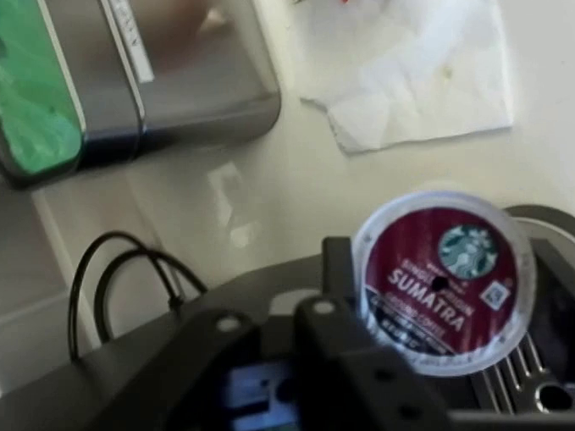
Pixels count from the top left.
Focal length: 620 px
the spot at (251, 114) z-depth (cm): 52.3
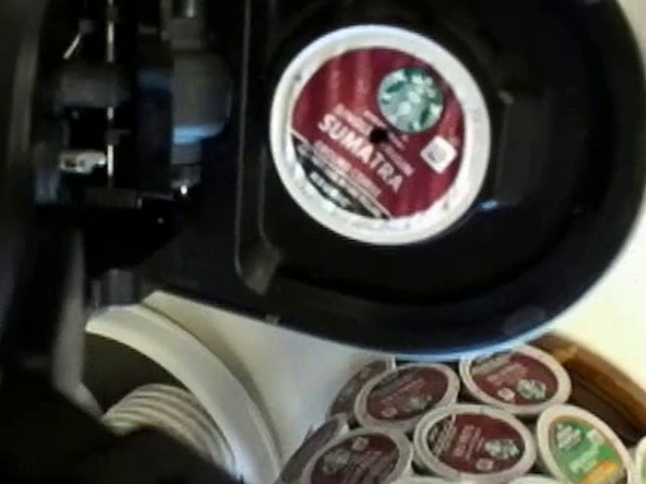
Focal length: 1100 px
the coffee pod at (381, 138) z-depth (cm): 25.6
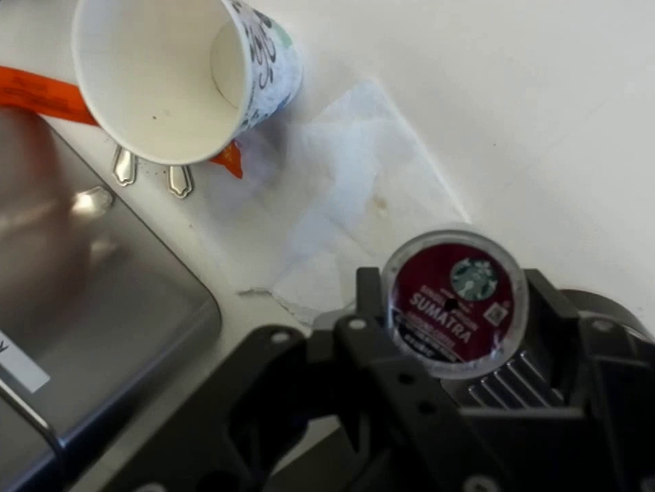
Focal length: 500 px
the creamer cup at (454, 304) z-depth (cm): 14.6
